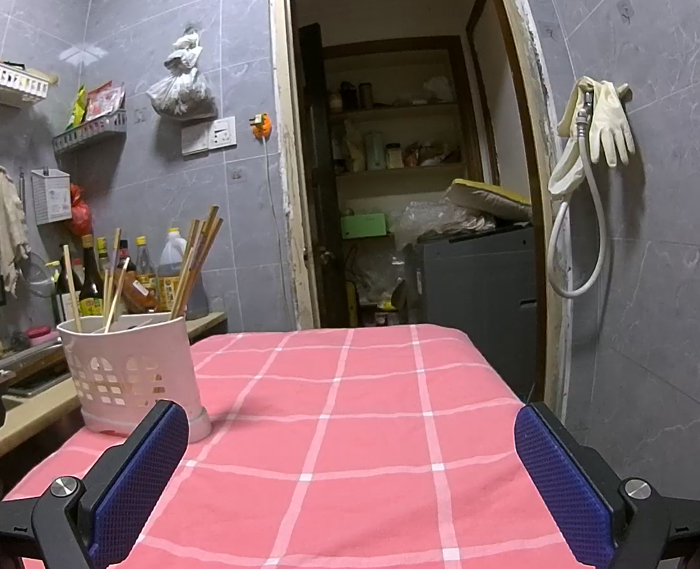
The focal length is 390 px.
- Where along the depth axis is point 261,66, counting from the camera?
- 0.972 metres
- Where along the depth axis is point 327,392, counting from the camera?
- 0.459 metres
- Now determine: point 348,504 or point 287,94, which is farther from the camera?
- point 287,94
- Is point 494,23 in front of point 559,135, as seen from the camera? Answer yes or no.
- no
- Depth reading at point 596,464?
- 0.072 metres
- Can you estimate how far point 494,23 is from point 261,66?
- 1.229 metres
